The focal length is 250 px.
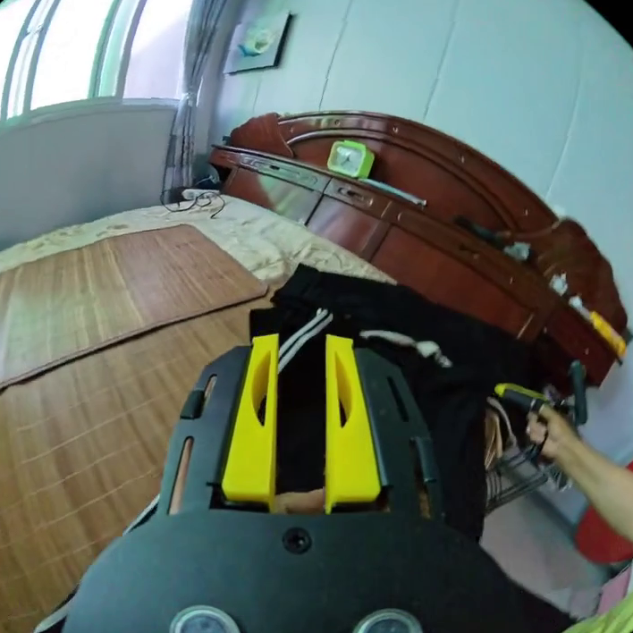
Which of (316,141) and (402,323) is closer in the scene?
(402,323)

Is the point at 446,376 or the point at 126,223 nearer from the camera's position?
the point at 446,376

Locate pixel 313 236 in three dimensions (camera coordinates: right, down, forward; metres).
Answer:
(-0.010, -0.334, 1.024)

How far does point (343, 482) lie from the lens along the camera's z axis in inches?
2.33

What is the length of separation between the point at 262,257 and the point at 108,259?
55.9 centimetres

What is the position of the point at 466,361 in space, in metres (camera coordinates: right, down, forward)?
(0.417, 0.115, 0.621)

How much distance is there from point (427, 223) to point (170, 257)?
35.75 inches

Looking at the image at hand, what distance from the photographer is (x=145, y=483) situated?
0.830 ft

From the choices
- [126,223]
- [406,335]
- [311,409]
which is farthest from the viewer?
[126,223]

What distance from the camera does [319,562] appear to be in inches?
1.42

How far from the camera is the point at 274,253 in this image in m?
0.92

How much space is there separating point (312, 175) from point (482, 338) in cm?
96.1

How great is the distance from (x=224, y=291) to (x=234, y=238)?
0.39 metres

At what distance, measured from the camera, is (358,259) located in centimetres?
94.6

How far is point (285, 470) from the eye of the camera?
33.3 centimetres

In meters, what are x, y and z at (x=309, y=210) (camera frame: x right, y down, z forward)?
(-0.025, -0.478, 1.085)

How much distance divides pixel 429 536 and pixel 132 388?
0.49 m

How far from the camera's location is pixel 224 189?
1441mm

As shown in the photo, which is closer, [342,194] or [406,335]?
[406,335]

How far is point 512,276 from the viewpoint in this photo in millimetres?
671

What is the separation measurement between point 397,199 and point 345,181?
24.3 cm

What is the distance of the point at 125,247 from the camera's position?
0.77 m

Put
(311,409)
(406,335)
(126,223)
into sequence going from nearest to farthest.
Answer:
1. (311,409)
2. (406,335)
3. (126,223)
